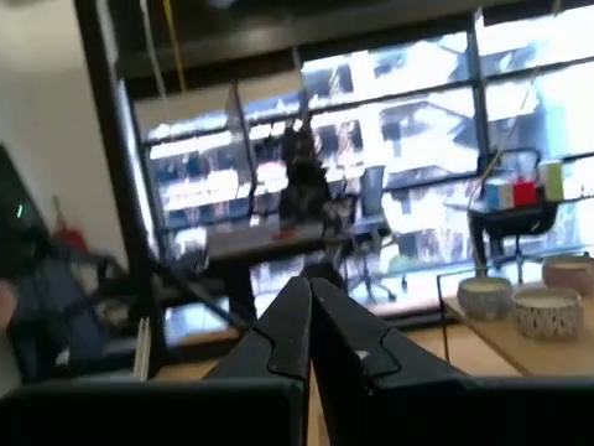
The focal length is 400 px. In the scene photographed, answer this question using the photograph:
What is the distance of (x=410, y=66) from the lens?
394.0 cm

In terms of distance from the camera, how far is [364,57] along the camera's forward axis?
12.917 ft

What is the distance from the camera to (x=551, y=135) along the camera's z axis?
3888 millimetres

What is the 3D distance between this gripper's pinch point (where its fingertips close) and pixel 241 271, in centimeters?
115.7

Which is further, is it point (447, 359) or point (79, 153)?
point (79, 153)

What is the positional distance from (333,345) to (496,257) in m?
3.975

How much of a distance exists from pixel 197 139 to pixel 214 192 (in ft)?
1.820

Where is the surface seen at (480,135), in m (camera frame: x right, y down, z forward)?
(1.783, -0.848, 3.988)

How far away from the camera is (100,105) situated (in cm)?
74.9

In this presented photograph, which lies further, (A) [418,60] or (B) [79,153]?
(A) [418,60]

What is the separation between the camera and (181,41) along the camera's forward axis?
12.578ft

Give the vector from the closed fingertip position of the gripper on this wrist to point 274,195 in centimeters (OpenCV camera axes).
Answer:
(-4.6, -6.7, 59.1)

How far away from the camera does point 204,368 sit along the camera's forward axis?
79.9 cm

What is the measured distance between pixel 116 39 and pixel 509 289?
4316mm

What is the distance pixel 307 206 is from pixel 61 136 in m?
3.732

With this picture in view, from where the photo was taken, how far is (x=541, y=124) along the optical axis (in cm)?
388.5

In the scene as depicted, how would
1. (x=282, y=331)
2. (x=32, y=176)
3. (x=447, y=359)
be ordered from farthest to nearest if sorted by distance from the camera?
1. (x=32, y=176)
2. (x=447, y=359)
3. (x=282, y=331)

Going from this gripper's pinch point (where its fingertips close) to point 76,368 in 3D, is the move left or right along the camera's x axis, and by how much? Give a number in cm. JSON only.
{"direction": "left", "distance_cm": 49.8}

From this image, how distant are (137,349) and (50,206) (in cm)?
341.8

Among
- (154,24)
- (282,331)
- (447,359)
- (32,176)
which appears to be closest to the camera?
(282,331)

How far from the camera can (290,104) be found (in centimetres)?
399.1

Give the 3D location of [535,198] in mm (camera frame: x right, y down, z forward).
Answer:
(1372, -139, 2375)

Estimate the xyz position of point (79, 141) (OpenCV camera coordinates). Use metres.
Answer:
(-2.020, -0.753, 3.613)

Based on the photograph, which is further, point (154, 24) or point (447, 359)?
point (154, 24)

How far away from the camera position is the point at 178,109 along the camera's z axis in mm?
3941

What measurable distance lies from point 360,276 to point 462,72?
218.6cm

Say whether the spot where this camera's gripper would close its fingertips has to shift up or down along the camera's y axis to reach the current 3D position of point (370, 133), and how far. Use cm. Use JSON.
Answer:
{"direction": "up", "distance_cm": 90.9}
